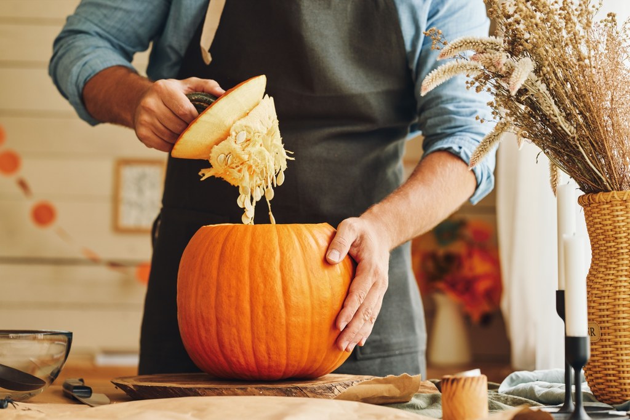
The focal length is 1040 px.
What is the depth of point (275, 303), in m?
1.325
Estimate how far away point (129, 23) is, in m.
1.733
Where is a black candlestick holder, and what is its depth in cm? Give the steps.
Location: (567, 366)
Edges: (559, 290), (568, 411)
Apparent size = √((568 - 559)² + (411 - 290)²) = 121 px
Actual size ≈ 13.9 cm
Distance from the camera = focal length × actual size / apparent size = 1040 × 13.9 / 121 = 119.5 cm
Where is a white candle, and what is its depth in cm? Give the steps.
Location: (565, 224)
Edges: (560, 289), (567, 184)
Apparent size = √((567 - 560)² + (289 - 184)²) = 105 px
Actual size ≈ 12.9 cm
Distance from the camera = focal length × actual size / apparent size = 1040 × 12.9 / 105 = 127.8 cm
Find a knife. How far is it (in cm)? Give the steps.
Location: (83, 393)
Edges: (63, 384), (107, 403)
Apparent size = √((107 - 63)² + (403 - 384)²) = 48 px
Actual size ≈ 6.1 cm
Distance from the camera = focal length × actual size / apparent size = 1040 × 6.1 / 48 = 132.2 cm
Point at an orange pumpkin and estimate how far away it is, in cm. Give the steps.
Location: (261, 300)
Edges: (177, 288), (338, 313)
Apparent size = √((338 - 177)² + (313 - 288)²) = 163 px
Actual size ≈ 21.1 cm
Distance from the camera = focal length × actual size / apparent size = 1040 × 21.1 / 163 = 134.6 cm
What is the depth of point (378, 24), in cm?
165.0
